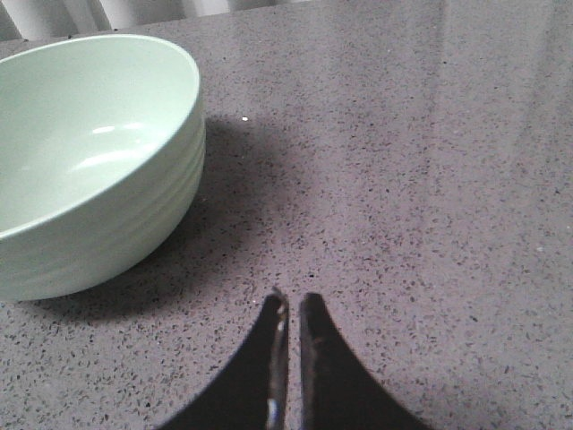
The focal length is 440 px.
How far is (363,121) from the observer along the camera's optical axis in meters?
0.362

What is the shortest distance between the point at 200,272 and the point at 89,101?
16.5 centimetres

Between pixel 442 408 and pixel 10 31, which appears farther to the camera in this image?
pixel 10 31

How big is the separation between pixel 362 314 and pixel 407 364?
1.34 inches

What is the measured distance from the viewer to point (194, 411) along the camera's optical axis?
0.067 meters

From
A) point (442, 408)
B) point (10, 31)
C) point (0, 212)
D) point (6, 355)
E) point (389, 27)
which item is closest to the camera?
point (442, 408)

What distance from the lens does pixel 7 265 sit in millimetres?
192

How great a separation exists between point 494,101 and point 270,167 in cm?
18.7

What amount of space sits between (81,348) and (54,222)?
0.096m

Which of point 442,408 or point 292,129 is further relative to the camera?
point 292,129

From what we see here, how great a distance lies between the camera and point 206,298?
0.258m

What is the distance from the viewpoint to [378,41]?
45.5 centimetres

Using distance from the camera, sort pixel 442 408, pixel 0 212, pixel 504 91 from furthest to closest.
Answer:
pixel 504 91 > pixel 0 212 > pixel 442 408

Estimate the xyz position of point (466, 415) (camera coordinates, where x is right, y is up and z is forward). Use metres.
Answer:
(0.078, -0.092, 0.195)

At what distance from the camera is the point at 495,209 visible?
0.275m

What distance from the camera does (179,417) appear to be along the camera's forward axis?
0.214 feet

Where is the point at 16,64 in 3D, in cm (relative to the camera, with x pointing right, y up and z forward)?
(-19.2, 9.9, 31.0)

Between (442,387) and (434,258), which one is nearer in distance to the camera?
(442,387)

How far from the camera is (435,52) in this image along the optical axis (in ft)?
1.387

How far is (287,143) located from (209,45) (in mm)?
223

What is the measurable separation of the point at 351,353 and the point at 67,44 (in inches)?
12.44

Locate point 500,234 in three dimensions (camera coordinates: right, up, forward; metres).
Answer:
(0.124, -0.017, 0.261)

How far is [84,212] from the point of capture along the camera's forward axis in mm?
190
